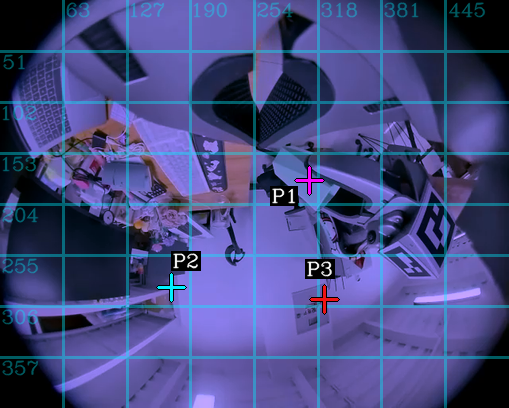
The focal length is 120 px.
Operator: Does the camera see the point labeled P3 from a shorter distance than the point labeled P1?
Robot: No.
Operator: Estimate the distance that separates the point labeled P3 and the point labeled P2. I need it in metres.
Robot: About 1.95 meters.
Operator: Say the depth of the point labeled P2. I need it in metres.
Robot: Depth: 1.15 meters.
